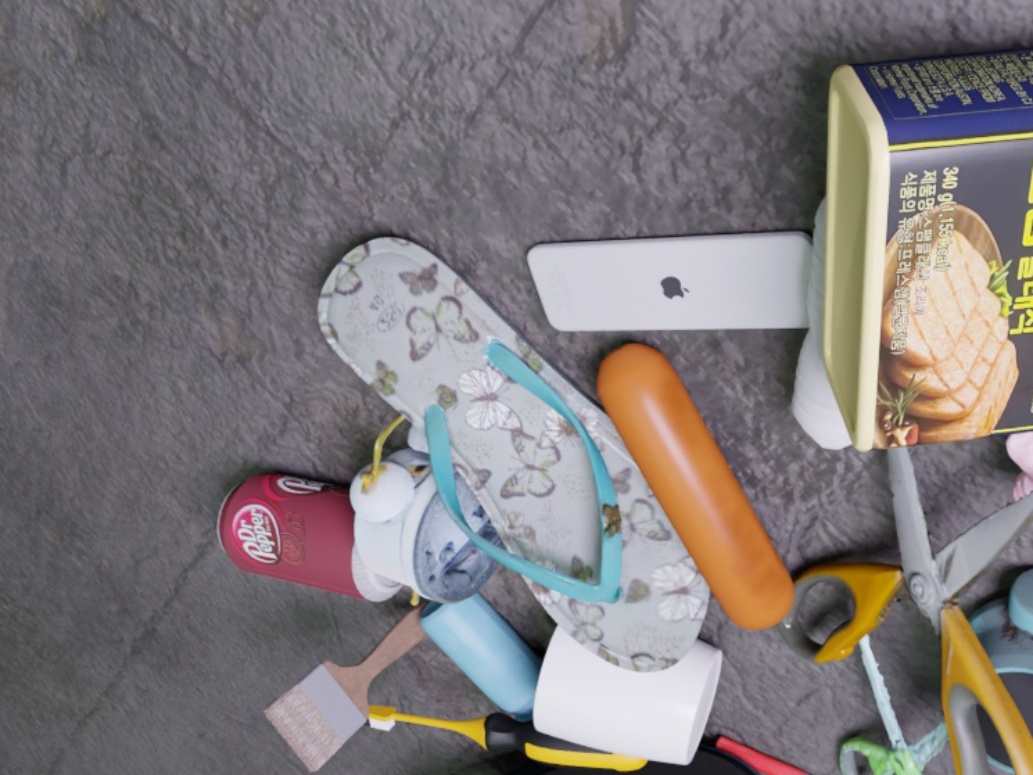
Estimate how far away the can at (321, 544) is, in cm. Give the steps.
Opposite edges: (220, 544), (401, 587)
Actual span across the view ≈ 11.3 cm
Span in pixels = sqrt((401 - 220)^2 + (587 - 544)^2) = 186 px
Focal length ≈ 1270 px
Distance from the camera = focal length * actual span / span in pixels = 1270 * 11.3 / 186 = 77.2 cm
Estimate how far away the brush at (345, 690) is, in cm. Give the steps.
Opposite edges: (285, 742), (424, 632)
Actual span across the view ≈ 10.6 cm
Span in pixels = sqrt((424 - 285)^2 + (742 - 632)^2) = 177 px
Distance from the camera = focal length * actual span / span in pixels = 1270 * 10.6 / 177 = 76.1 cm
